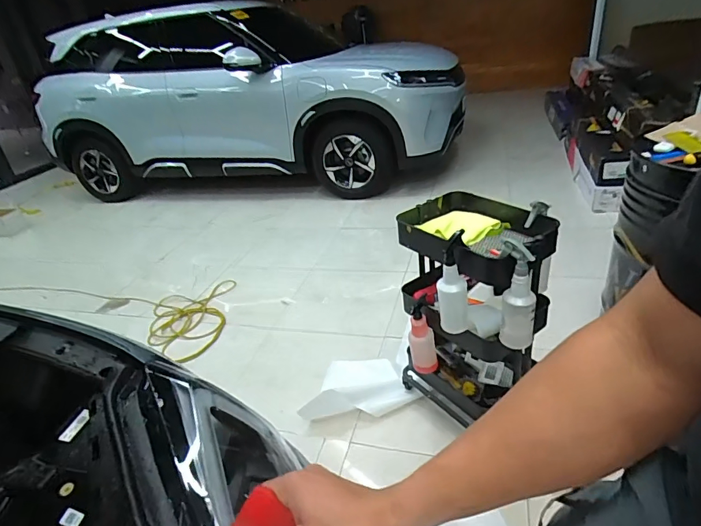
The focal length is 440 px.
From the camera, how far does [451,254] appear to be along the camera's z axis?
1.167 metres

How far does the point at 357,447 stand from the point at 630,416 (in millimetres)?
1367

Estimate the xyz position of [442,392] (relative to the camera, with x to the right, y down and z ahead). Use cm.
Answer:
(33.6, 47.3, 159.7)

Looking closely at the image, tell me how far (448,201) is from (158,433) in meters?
1.180

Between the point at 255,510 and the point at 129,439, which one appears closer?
the point at 255,510

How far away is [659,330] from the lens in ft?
0.938

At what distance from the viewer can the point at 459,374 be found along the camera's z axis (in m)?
1.645

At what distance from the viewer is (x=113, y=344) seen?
2.062ft

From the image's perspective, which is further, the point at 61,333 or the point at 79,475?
the point at 61,333

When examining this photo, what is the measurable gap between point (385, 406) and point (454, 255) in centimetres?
76.8

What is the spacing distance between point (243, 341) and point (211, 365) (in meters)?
0.291

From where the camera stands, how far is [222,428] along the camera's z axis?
0.562 meters

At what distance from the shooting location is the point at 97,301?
8.058 ft

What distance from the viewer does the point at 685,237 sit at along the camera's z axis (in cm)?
26.2

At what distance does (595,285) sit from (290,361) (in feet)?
5.186

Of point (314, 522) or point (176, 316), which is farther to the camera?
point (176, 316)

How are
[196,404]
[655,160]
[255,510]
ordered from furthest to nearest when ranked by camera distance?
[655,160] → [196,404] → [255,510]

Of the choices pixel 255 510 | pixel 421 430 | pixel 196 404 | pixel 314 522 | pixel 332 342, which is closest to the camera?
pixel 314 522

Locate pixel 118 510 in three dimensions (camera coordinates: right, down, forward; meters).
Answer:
(-0.231, 0.246, 0.433)

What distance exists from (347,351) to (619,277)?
1117 mm

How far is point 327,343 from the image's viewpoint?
80.59 inches

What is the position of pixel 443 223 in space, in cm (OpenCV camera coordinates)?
(31.4, -13.1, 146.6)

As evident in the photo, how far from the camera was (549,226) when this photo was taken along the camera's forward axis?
50.15 inches
